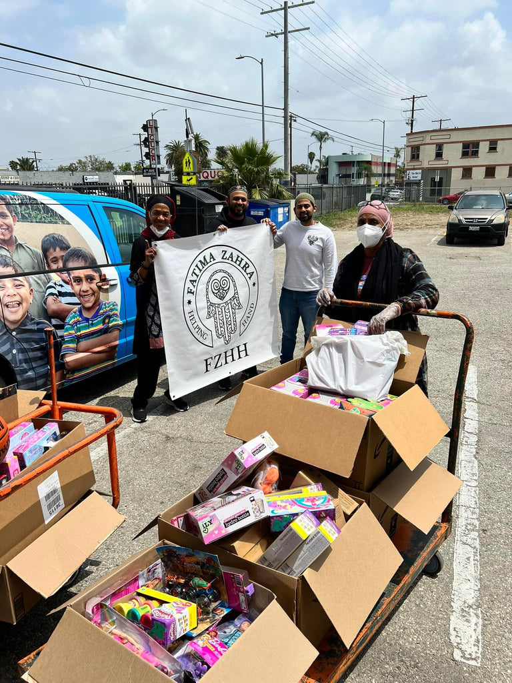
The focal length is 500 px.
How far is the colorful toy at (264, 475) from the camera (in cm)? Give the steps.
Endpoints: (266, 461), (266, 494)
True size ≈ 15.8 cm
Apparent size = 494 - 461 = 33 px
Distance = focal length · true size / apparent size = 500 · 15.8 / 33 = 239.4 cm
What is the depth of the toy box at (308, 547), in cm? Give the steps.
Endpoints: (335, 522), (286, 574)
True size ≈ 26.7 cm
Apparent size = √((335 - 286)² + (574 - 522)²) = 71 px
Distance = focal length · true size / apparent size = 500 · 26.7 / 71 = 188.0 cm
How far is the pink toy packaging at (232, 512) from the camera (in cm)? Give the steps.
Endpoints: (192, 529), (265, 497)
True size ≈ 31.9 cm
Apparent size = √((265 - 192)² + (529 - 497)²) = 80 px
Distance = focal length · true size / apparent size = 500 · 31.9 / 80 = 199.4 cm
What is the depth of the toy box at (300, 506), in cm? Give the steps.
Endpoints: (269, 516), (335, 510)
True size ≈ 27.5 cm
Apparent size = √((335 - 269)² + (516 - 510)²) = 66 px
Distance = focal length · true size / apparent size = 500 · 27.5 / 66 = 208.3 cm
